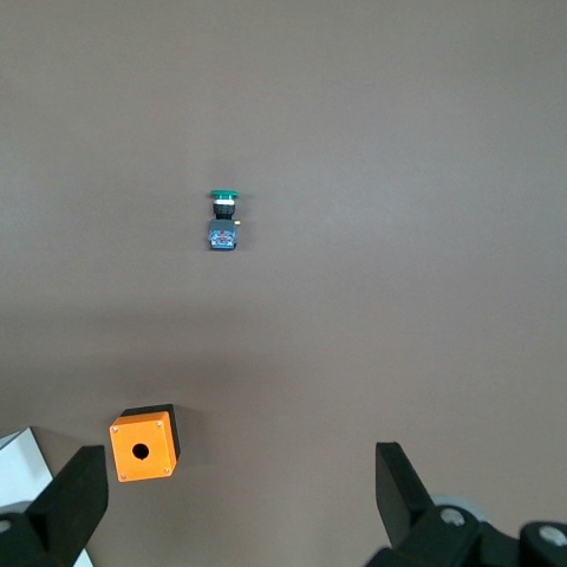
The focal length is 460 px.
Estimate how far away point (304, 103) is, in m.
0.613
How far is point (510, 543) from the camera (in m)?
0.102
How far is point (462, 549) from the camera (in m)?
0.094
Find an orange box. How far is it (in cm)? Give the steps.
Position in the image: (144, 434)
Endpoints: (140, 407), (150, 477)
Size in pixels = √((150 - 140)² + (477 - 407)²) = 71 px
True size ≈ 9.5 cm
Distance = focal length × true size / size in pixels = 460 × 9.5 / 71 = 61.5 cm
